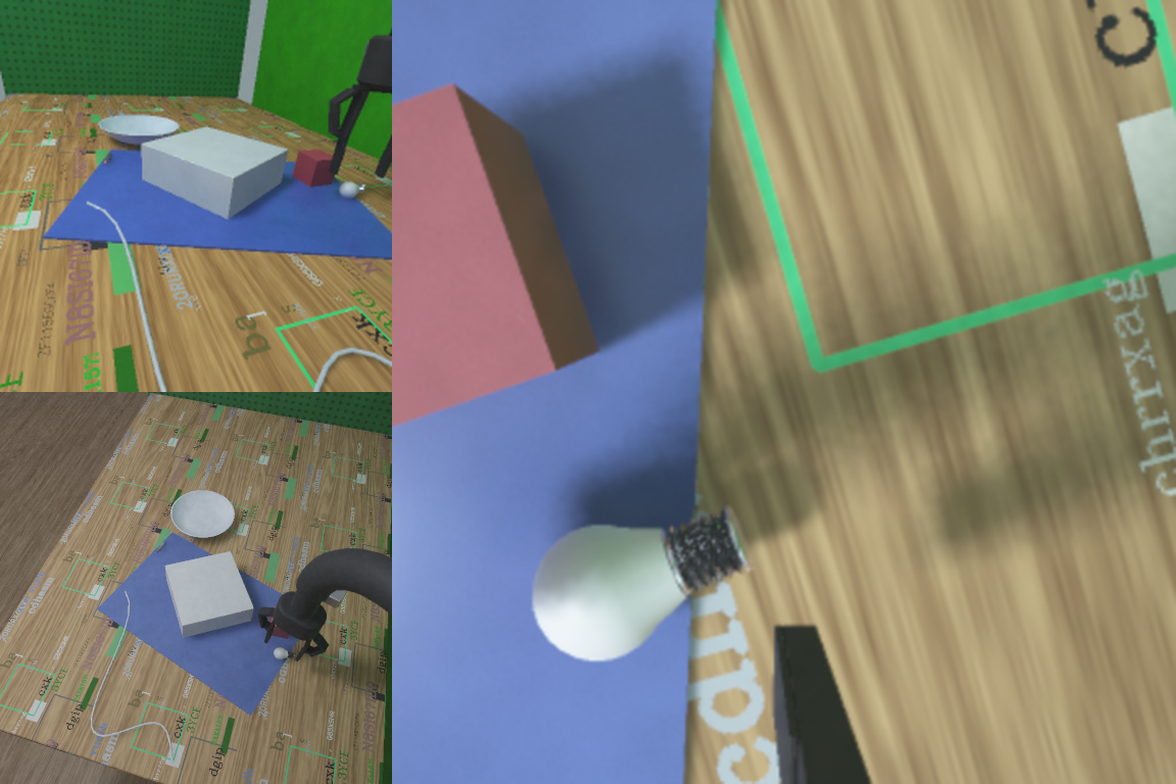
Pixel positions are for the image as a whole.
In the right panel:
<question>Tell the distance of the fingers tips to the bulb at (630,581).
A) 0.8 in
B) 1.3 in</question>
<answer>A) 0.8 in</answer>
